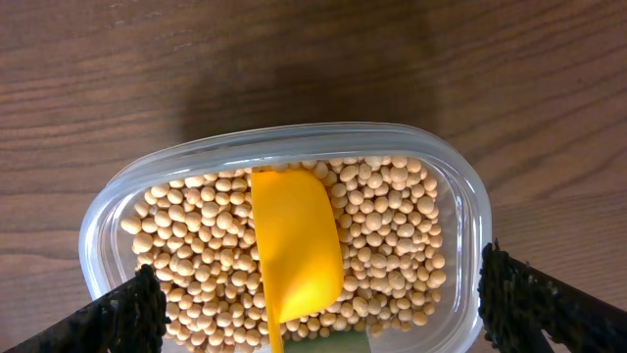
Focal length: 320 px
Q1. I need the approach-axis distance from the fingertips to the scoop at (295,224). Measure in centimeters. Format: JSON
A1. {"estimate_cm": 3.8}

